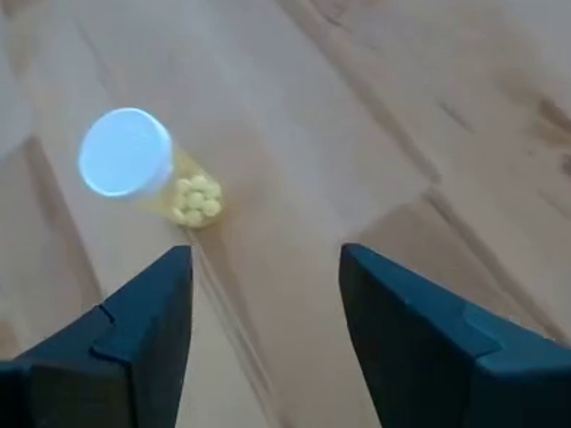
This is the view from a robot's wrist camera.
**Along the approach direction, how far is the upright yellow bottle at <148, 171> past the fingertips?**
2.3 cm

**Determine the lateral and vertical displacement of the end effector required to align it with the upright yellow bottle at <148, 171> in the gripper frame.
A. left 3.2 cm and up 1.4 cm
B. right 3.2 cm and up 1.4 cm**
A

